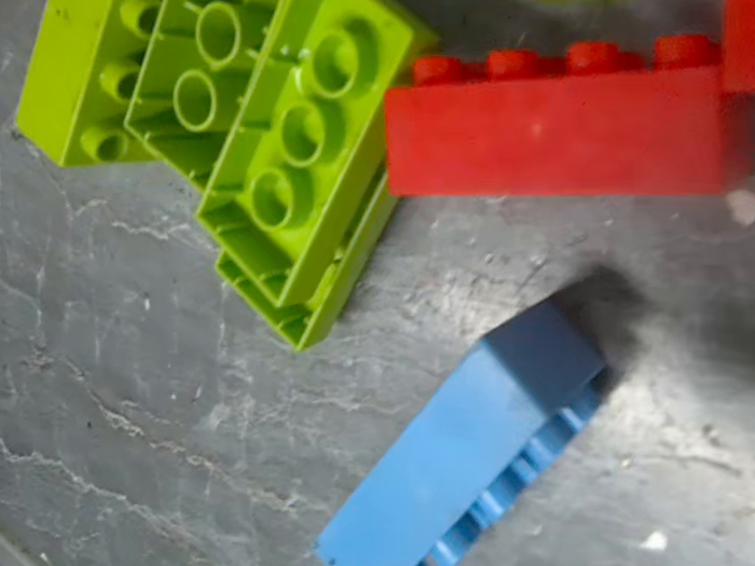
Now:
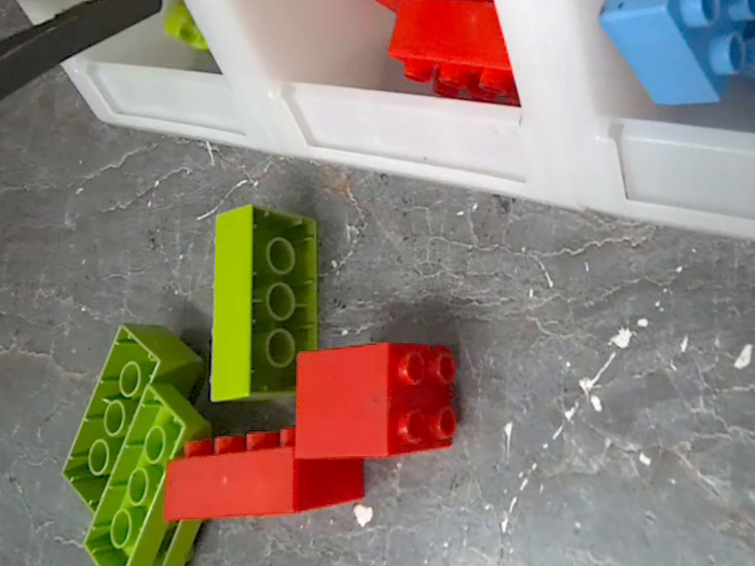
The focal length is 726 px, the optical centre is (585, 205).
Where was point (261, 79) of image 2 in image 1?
out of view
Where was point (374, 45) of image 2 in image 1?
out of view
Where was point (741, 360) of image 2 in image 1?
out of view
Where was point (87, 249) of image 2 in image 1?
out of view
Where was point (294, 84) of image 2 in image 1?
out of view
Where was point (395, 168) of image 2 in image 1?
out of view
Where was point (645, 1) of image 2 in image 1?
out of view
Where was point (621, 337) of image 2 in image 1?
out of view
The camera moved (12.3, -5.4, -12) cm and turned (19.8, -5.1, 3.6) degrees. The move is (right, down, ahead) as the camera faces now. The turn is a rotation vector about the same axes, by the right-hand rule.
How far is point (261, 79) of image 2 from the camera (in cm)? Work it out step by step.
Match in image 1: out of view, so can't triangulate
Estimated depth ~ 23.4 cm
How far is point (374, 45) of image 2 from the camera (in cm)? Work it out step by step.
Match in image 1: out of view, so can't triangulate
Estimated depth ~ 26.7 cm
